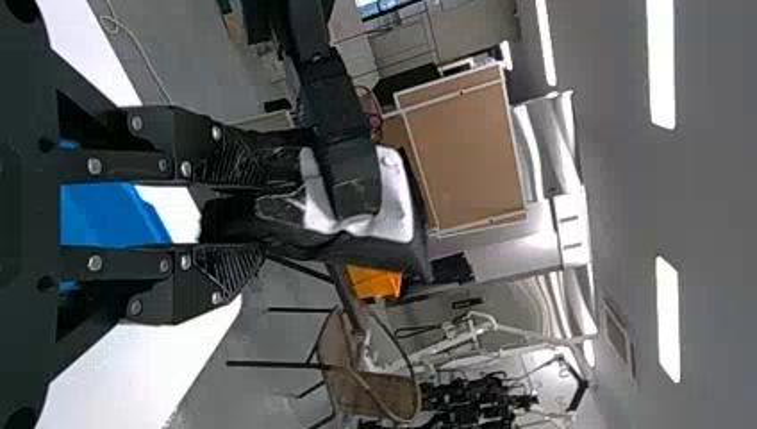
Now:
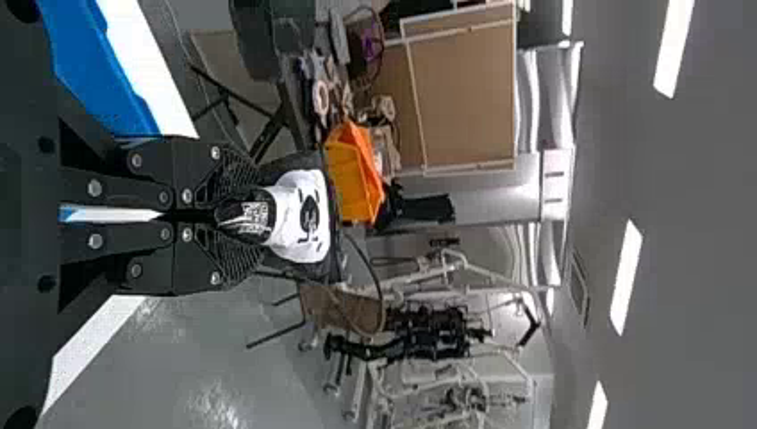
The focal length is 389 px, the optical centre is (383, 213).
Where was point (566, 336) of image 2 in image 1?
[616, 392]
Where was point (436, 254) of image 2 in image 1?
[462, 318]
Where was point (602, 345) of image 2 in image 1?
[658, 397]
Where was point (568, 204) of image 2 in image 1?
[589, 247]
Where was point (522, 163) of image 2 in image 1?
[533, 212]
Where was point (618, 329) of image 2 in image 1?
[673, 377]
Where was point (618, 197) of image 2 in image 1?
[640, 234]
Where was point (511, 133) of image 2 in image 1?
[517, 184]
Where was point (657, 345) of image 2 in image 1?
[726, 393]
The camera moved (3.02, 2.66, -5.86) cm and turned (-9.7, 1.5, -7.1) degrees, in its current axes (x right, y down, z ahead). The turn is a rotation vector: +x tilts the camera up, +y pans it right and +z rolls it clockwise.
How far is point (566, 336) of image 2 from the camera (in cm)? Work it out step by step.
Same point in image 1: (616, 392)
Lens distortion: small
Without the rotation = (616, 392) rotated by (9.7, -1.5, 7.1) degrees = (570, 340)
Parallax in x = 570 − 566 = 4 px, too small to triangulate
Depth by eye ≈ 551.2 cm
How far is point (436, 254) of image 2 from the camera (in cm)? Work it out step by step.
Same point in image 1: (462, 318)
Lens distortion: small
Without the rotation = (462, 318) rotated by (9.7, -1.5, 7.1) degrees = (440, 258)
Parallax in x = 440 − 436 = 4 px, too small to triangulate
Depth by eye ≈ 379.6 cm
